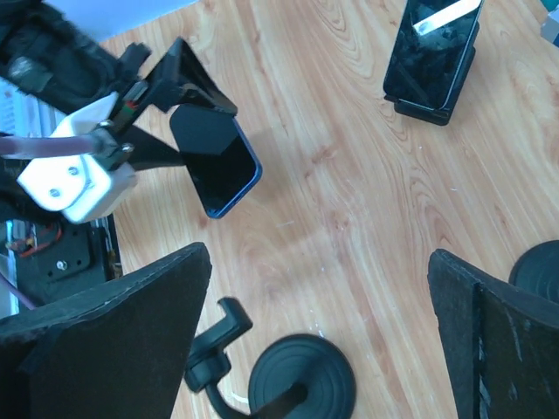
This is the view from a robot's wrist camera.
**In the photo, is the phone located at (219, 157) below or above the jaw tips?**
Above.

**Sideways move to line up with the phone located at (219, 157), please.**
9.9 cm to the left.

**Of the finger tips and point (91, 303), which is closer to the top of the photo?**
The finger tips.

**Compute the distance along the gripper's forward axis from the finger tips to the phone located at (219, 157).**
~17.5 cm.

